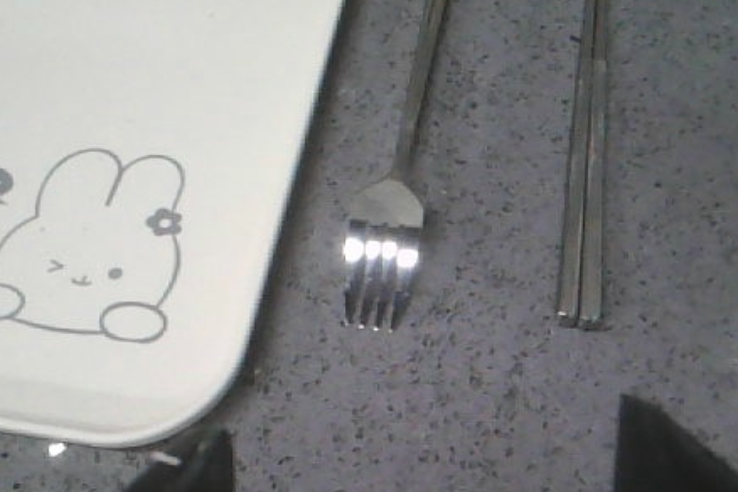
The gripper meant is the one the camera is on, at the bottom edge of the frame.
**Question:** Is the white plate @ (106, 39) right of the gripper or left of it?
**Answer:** Left

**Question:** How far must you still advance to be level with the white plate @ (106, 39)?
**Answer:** Approx. 0.236m

